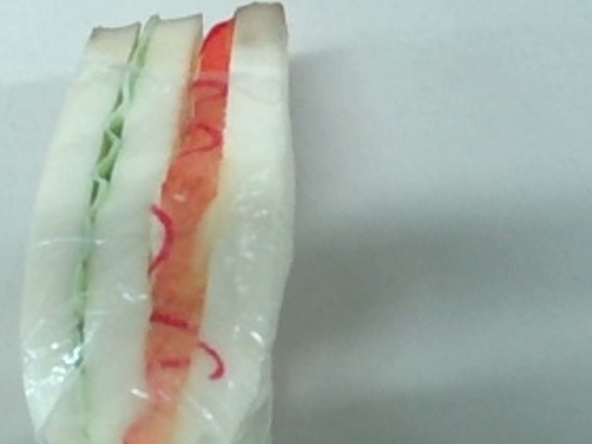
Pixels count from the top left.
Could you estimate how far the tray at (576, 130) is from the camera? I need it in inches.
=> 9.6 inches
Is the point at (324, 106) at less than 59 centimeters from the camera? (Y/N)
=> Y
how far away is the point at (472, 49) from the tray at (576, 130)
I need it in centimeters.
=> 3.8 centimeters
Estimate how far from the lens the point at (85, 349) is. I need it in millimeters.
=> 132 millimeters
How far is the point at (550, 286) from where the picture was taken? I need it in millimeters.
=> 249 millimeters
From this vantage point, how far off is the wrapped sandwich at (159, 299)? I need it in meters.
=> 0.137 meters
